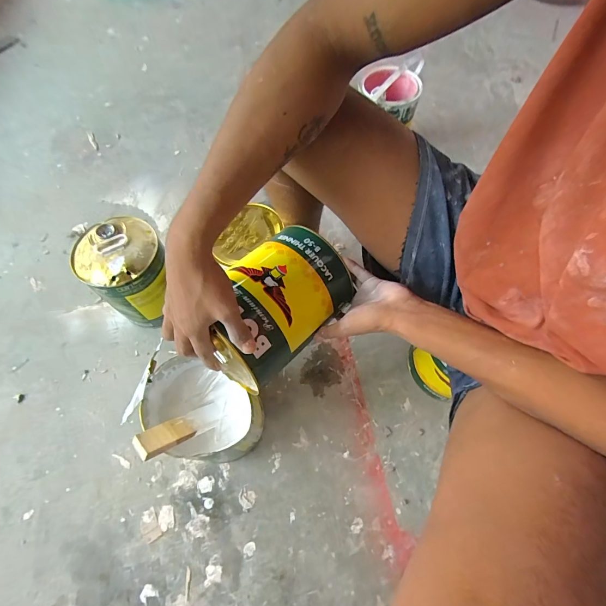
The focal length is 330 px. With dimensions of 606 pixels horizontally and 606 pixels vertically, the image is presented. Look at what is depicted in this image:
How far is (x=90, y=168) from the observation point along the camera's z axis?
1.066 metres

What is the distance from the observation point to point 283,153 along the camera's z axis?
1.108 feet

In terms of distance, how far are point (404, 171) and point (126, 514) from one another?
758mm

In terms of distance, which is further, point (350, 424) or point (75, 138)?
point (75, 138)

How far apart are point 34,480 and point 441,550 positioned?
0.774 meters

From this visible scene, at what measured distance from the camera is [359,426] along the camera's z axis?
0.686 meters

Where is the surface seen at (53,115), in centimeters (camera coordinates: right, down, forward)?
(-90.1, -67.7, 119.0)

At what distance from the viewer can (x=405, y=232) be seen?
433mm

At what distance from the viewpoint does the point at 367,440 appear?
0.672 metres

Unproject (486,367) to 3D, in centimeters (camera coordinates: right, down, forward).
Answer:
(19.6, 6.9, 34.9)

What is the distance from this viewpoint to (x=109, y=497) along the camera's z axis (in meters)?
0.639

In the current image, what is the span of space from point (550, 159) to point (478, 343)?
7.37 inches

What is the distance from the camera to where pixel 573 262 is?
236mm

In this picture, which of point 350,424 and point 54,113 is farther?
point 54,113

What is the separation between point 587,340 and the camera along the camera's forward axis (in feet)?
0.856

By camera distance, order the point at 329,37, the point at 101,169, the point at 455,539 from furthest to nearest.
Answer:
the point at 101,169
the point at 329,37
the point at 455,539

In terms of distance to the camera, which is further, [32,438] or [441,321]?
[32,438]

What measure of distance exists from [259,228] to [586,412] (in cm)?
55.3

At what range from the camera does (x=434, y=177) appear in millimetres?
400

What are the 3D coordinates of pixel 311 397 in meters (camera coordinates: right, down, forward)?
(0.018, 0.204, 0.710)

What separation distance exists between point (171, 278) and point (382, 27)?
0.973 feet

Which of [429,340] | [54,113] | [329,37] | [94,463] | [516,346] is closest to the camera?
[329,37]

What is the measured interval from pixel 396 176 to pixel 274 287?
20.2cm
